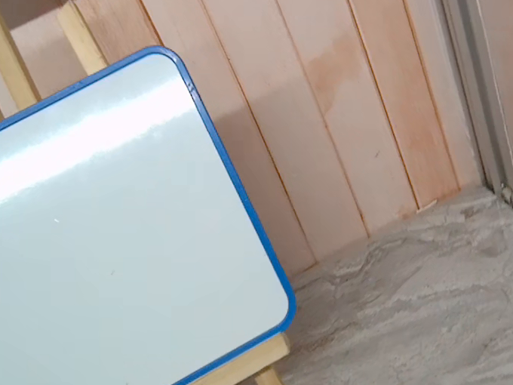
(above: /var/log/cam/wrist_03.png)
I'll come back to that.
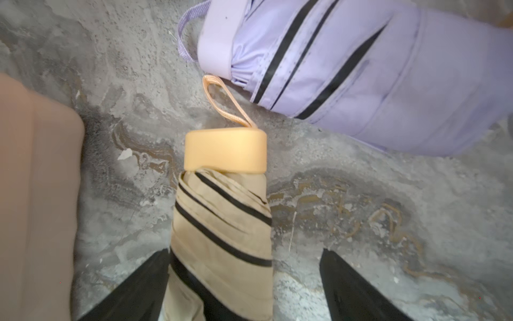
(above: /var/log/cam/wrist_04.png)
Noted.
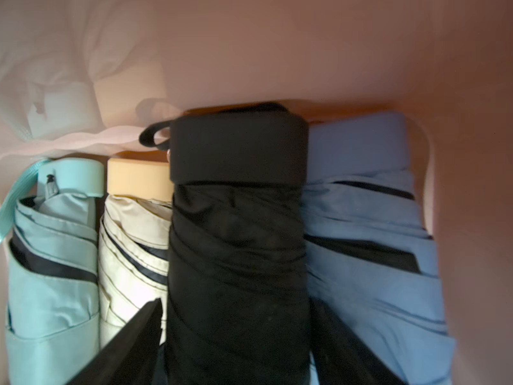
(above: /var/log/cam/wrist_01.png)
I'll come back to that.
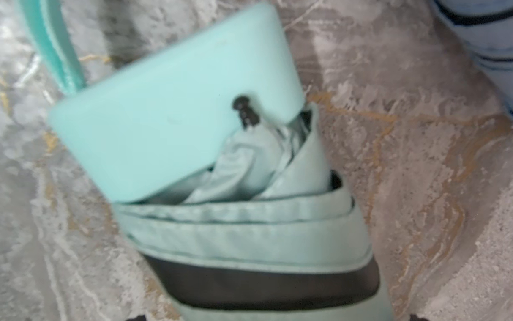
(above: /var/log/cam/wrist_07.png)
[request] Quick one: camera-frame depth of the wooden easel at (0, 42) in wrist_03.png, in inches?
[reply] approximately 15.2 inches
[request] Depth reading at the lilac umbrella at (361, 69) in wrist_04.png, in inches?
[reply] approximately 3.4 inches
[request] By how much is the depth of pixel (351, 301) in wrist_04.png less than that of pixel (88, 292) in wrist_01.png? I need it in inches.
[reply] 2.0 inches
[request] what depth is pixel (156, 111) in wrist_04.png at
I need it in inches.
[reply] approximately 5.5 inches
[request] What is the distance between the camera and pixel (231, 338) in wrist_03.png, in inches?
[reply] approximately 14.3 inches
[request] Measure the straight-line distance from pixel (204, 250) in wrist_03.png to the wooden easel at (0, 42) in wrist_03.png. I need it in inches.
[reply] approximately 7.7 inches
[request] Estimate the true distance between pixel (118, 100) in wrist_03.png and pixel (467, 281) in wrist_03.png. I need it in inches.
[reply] approximately 12.8 inches
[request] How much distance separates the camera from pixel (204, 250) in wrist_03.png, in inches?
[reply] approximately 14.3 inches
